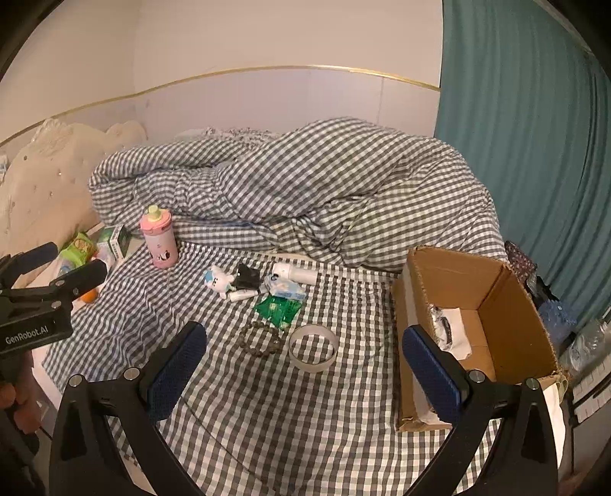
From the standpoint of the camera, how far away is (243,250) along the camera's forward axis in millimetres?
605

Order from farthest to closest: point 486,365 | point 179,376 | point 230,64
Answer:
1. point 230,64
2. point 486,365
3. point 179,376

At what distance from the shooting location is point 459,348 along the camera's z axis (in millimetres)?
293

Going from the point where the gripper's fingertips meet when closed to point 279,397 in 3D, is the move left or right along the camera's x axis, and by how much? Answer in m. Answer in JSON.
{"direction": "left", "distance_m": 0.040}

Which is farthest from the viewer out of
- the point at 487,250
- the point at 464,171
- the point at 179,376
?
the point at 464,171

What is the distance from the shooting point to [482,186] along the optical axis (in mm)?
575

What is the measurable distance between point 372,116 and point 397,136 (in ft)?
2.553

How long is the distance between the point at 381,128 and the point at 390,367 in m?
0.543

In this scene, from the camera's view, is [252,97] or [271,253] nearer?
[271,253]

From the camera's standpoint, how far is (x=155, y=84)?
1.093 metres

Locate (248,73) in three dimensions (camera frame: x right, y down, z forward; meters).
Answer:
(-0.330, -1.061, 1.035)

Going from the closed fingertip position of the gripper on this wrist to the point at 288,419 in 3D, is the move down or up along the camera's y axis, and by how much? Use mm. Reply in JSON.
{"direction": "down", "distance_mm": 197}

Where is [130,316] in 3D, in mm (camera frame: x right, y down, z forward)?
(-373, 129, 388)

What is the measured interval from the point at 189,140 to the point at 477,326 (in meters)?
0.909

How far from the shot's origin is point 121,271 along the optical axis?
1.622ft

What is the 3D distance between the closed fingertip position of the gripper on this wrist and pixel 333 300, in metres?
0.356

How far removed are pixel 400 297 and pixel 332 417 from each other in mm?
230

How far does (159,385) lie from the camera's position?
0.201ft

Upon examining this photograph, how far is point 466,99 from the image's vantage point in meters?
0.899

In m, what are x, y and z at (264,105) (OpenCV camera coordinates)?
(-0.237, -0.869, 1.144)

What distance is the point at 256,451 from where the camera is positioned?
23.0 cm

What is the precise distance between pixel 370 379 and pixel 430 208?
0.375 m

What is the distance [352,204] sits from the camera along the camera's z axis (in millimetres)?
504

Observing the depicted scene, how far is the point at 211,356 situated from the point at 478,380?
0.392 m

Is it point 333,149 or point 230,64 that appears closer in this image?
point 333,149

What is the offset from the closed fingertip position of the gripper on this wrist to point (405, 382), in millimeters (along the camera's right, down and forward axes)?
(139, 140, 144)

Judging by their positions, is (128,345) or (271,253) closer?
(128,345)
